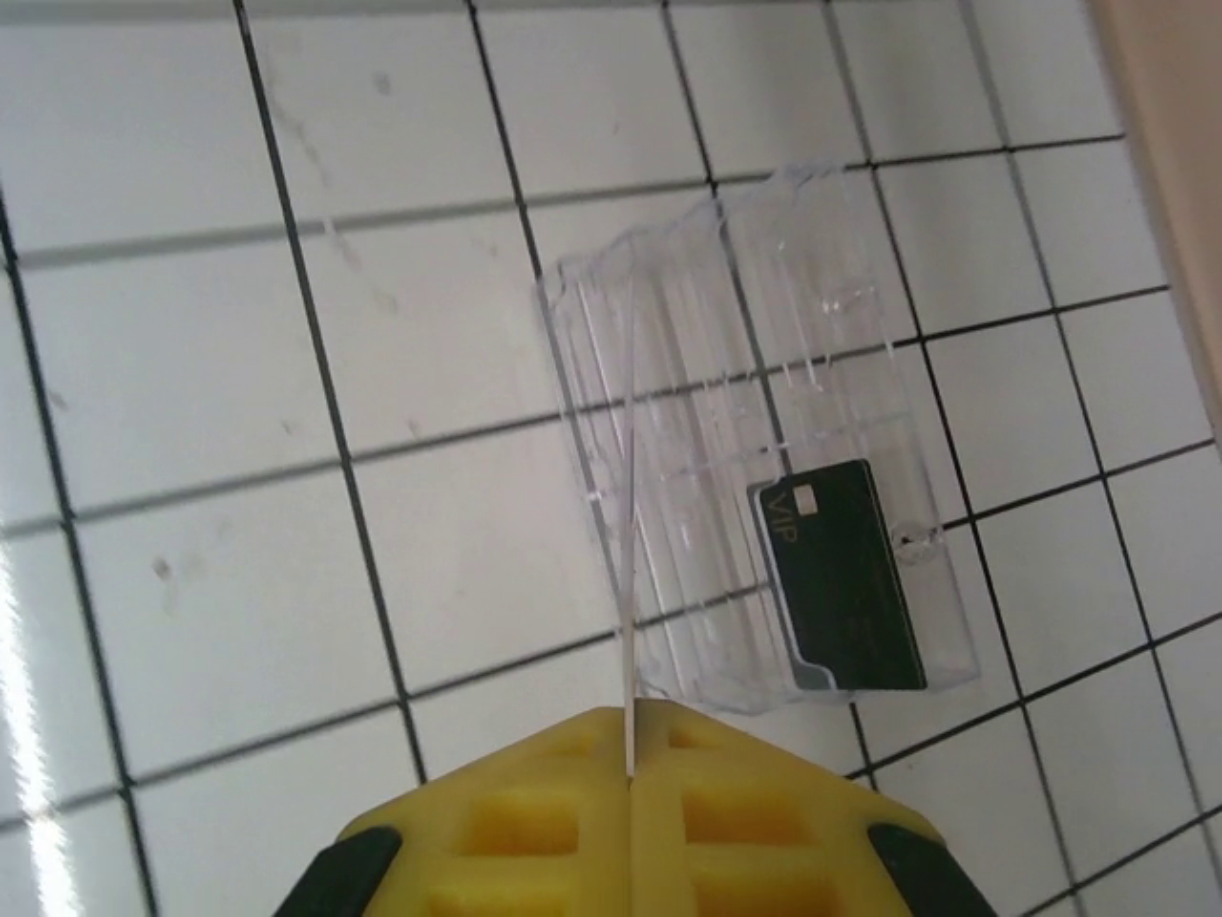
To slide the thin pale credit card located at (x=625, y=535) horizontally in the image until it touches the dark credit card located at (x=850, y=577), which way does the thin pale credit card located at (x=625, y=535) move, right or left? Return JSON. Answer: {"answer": "right"}
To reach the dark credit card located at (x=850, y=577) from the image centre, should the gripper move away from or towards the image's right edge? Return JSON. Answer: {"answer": "towards"}
